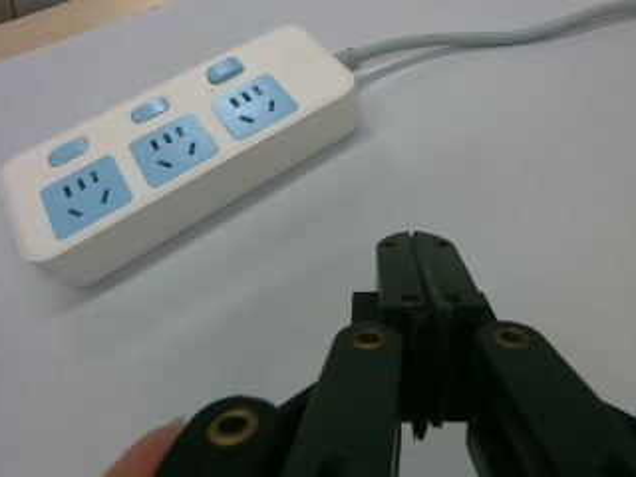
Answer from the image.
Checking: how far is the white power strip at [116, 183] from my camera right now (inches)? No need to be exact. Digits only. 7
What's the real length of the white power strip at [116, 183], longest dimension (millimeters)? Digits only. 164
